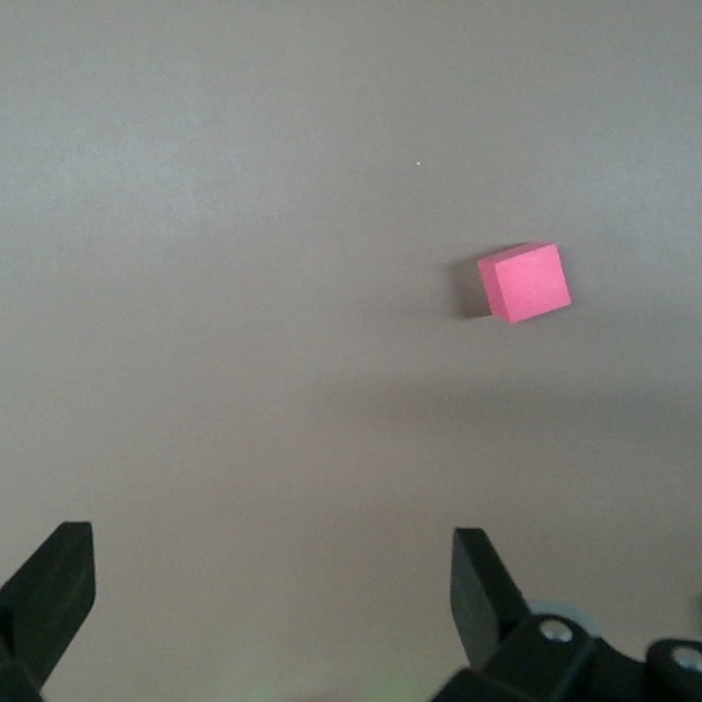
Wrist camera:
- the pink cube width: 7.1 cm.
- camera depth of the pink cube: 56.1 cm.
